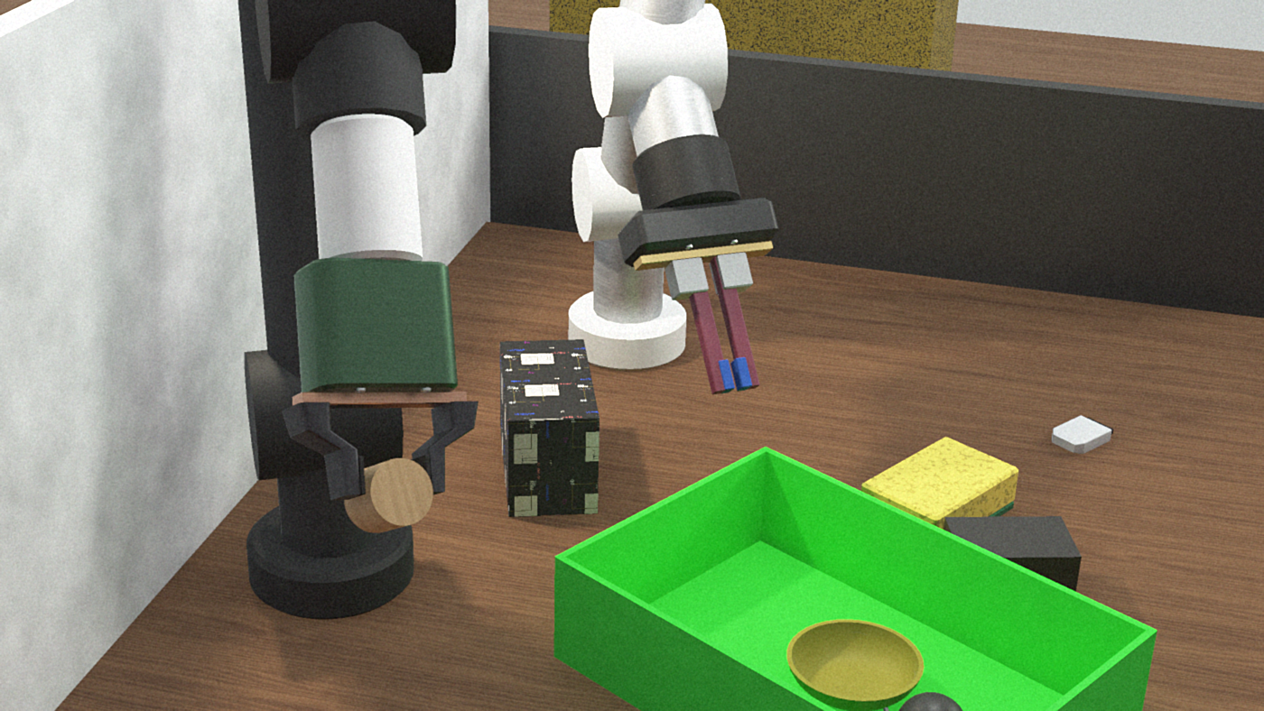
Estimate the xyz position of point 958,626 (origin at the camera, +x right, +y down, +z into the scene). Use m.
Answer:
(0.209, 0.174, 1.165)

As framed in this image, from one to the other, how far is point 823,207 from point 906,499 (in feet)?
1.699

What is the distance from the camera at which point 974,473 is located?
51.25 inches

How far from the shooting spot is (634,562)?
1.170 metres

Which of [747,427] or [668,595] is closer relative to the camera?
[668,595]

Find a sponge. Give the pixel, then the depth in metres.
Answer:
(947, 484), 1.287 metres

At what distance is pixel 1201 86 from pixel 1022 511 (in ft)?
13.507

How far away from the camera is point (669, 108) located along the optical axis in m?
1.252

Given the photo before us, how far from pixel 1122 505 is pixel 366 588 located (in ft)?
1.828

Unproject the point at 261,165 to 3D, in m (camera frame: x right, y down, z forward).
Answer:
(-0.224, -0.115, 1.097)

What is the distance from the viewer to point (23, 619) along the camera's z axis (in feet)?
3.409

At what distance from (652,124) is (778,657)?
374 mm

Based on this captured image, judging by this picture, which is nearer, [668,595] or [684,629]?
[684,629]

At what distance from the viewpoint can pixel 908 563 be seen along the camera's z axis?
117.8cm

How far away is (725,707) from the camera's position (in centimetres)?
104.4

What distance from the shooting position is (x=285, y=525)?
1.183 meters

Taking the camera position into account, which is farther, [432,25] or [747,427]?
[747,427]

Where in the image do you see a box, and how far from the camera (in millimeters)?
(548, 428), 1267 millimeters

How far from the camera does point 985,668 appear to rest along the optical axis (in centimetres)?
114.4
